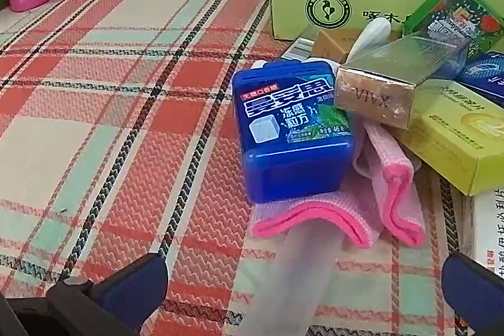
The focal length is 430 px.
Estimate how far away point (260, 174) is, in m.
0.204
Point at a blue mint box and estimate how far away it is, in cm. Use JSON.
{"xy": [295, 137], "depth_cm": 20.0}
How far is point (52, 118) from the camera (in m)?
0.282
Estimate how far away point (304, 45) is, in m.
0.311
